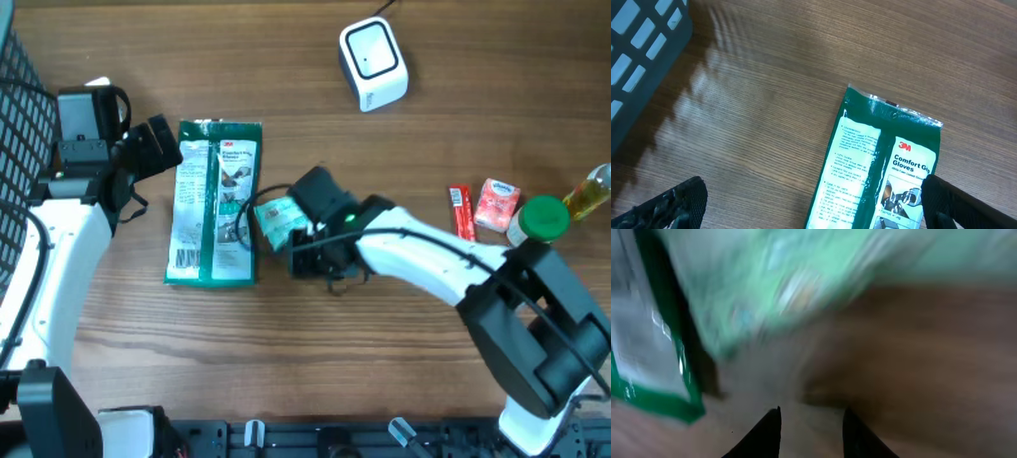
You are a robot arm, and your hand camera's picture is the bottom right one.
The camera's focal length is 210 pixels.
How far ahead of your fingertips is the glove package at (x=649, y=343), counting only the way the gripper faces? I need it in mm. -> 32 millimeters along the approach axis.
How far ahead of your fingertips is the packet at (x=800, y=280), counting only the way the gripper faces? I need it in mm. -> 11 millimeters along the approach axis.
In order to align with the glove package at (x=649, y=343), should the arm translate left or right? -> My answer: left.
